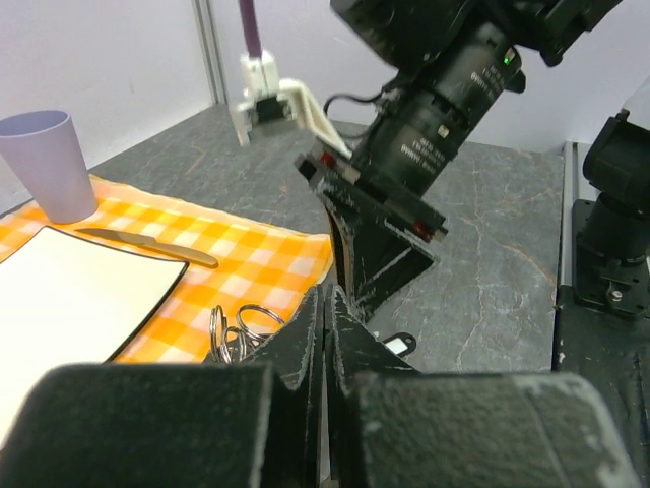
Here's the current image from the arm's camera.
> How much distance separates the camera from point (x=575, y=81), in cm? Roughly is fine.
62 cm.
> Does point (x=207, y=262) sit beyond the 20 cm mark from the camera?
Yes.
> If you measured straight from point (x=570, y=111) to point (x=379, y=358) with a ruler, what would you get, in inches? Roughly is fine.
29 in.
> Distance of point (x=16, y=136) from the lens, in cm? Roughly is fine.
44 cm.
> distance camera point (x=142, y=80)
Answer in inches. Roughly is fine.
29 in.
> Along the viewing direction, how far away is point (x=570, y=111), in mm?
652 mm.
